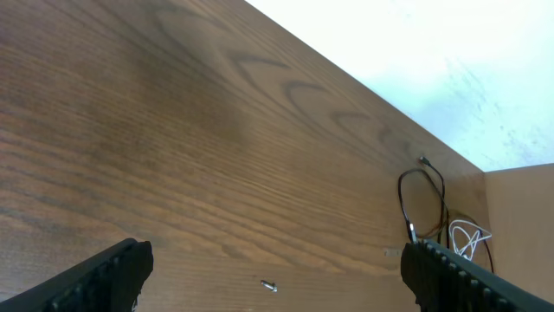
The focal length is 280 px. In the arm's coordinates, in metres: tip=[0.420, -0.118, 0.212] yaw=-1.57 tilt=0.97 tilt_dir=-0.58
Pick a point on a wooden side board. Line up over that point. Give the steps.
Wooden side board: pixel (195, 141)
Where the gripper would land: (129, 246)
Error right in the picture ≈ 0.050 m
Error up in the picture ≈ 0.113 m
Picture right, in the arm's axes = (cos(yaw), sin(yaw)) = (cos(-1.57), sin(-1.57)) = (0.001, -1.000)
Picture up, in the arm's axes = (-sin(yaw), cos(yaw)) = (1.000, 0.001)
Move = error right * picture right + error up * picture up = 0.050 * (0.001, -1.000) + 0.113 * (1.000, 0.001) = (0.113, -0.050) m
Target = tip + move = (0.420, -0.118) + (0.113, -0.050) = (0.533, -0.168) m
Length of the move = sqrt(0.113^2 + (-0.050)^2) = 0.124 m
Lined up to begin with (within 0.02 m)? 0.124 >= 0.02, so no
